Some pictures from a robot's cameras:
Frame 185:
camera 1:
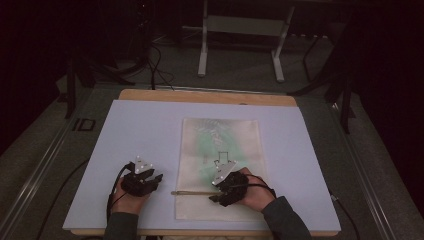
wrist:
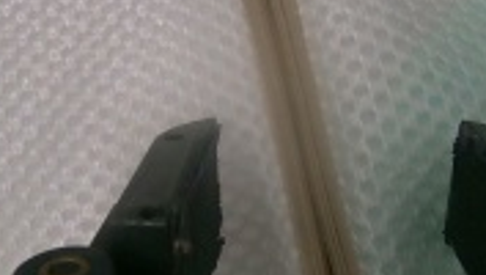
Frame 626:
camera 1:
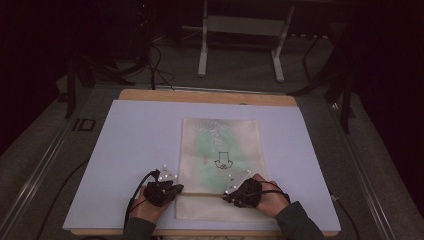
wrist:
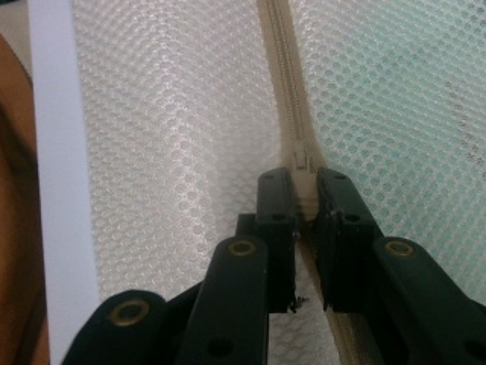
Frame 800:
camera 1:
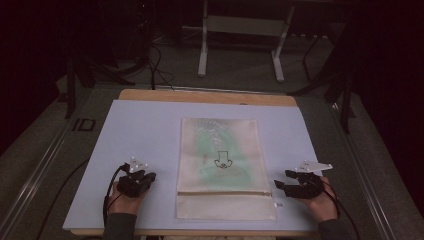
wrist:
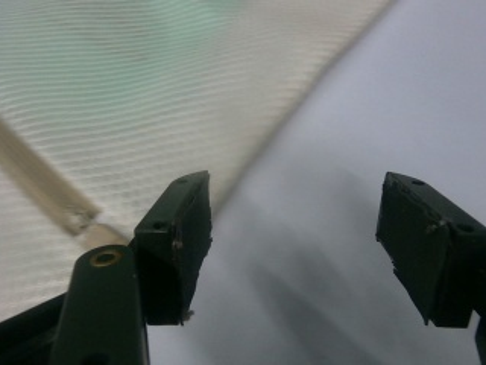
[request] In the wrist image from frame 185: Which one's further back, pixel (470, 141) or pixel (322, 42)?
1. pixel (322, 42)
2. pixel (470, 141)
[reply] 1.
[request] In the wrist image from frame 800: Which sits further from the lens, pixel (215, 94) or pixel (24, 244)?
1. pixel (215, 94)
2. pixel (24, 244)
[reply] 1.
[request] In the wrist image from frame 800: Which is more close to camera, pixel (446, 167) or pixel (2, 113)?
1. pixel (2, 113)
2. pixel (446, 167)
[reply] 2.
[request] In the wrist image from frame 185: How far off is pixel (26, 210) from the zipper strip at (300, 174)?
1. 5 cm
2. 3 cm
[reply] 1.
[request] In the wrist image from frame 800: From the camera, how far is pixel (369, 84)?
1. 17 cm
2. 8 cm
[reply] 1.
